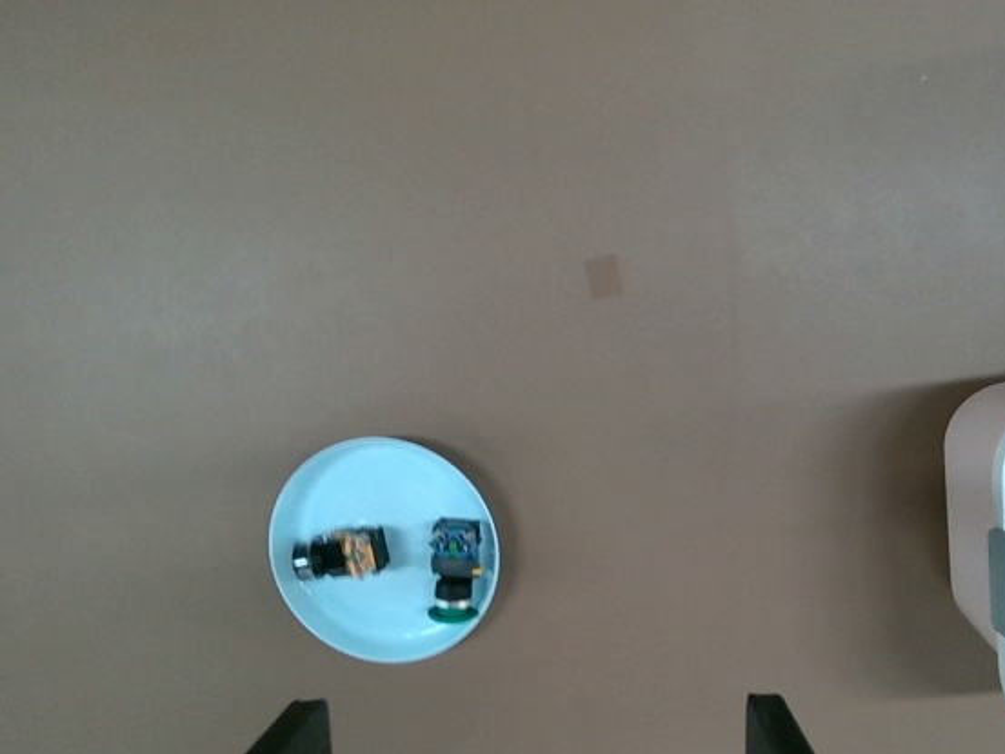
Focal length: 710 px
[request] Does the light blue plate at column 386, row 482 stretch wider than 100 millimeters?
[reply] yes
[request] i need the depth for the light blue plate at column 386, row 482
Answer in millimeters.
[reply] 565 millimeters
